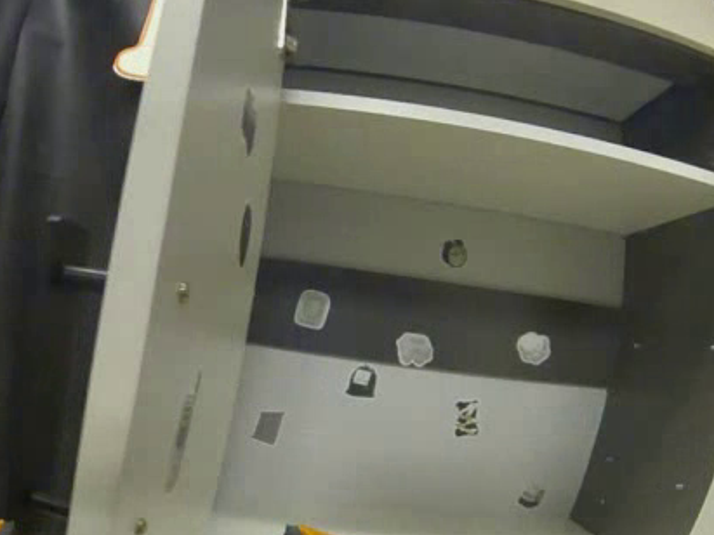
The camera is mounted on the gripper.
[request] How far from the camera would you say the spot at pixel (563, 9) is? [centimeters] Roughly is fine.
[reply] Approximately 49 centimeters.
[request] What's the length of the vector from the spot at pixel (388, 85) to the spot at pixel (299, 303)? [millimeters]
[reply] That's roughly 358 millimeters.
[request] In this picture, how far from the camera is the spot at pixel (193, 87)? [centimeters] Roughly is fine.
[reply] Somewhere near 16 centimeters.
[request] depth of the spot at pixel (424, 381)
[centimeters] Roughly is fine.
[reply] The camera is 68 centimeters from the spot at pixel (424, 381).
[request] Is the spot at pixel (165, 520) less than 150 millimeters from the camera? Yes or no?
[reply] No
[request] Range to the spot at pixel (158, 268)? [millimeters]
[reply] The spot at pixel (158, 268) sits about 149 millimeters away.
